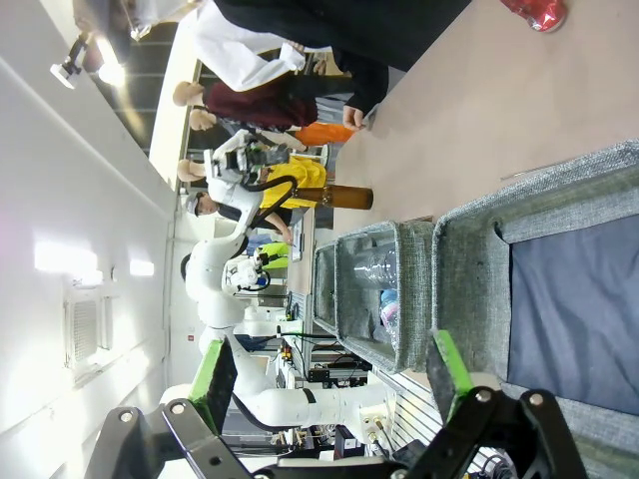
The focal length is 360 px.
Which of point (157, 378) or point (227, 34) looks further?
point (157, 378)

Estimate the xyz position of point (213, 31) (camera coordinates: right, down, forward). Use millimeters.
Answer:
(-387, -777, 1110)

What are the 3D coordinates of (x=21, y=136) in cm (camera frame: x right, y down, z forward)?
(-180.8, -66.5, 157.6)

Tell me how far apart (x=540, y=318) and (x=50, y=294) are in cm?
273.8

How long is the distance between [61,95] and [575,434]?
2.969 metres

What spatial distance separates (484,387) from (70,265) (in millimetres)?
3007

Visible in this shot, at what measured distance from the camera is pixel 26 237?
1.736m

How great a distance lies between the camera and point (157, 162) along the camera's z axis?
5342 millimetres

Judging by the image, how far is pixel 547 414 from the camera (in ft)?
0.276

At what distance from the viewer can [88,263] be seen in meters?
2.674

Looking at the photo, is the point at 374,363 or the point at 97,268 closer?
the point at 374,363

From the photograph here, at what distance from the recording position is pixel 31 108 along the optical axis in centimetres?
162.5

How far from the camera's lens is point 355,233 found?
0.630 metres

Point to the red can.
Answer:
(534, 13)

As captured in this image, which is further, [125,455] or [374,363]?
[374,363]

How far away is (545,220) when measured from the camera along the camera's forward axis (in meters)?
0.317

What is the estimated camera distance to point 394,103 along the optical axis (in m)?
0.742

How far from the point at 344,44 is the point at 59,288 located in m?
2.566
